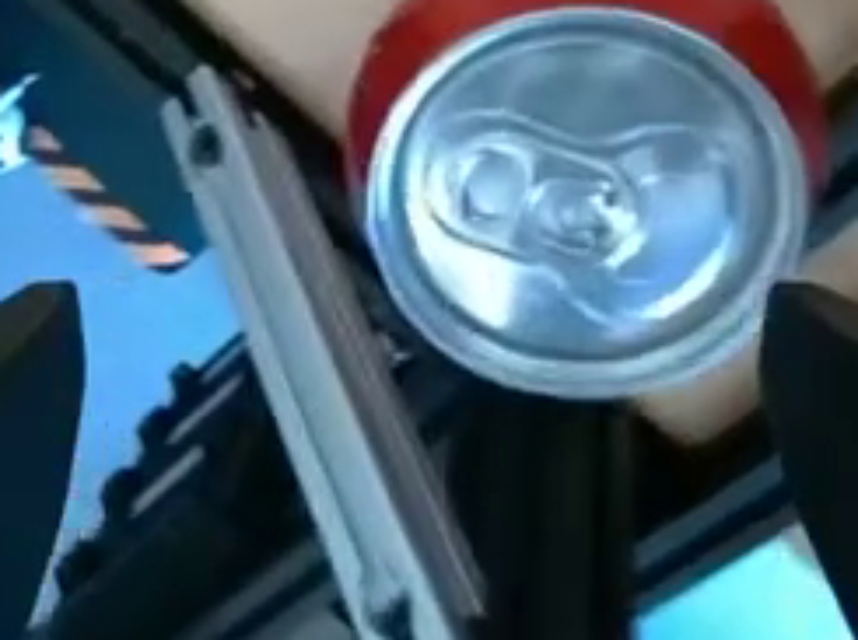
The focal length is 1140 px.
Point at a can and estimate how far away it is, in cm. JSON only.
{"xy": [586, 99], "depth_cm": 14.1}
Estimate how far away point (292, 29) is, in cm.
27.7
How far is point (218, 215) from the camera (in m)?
0.252
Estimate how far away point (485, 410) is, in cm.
24.4
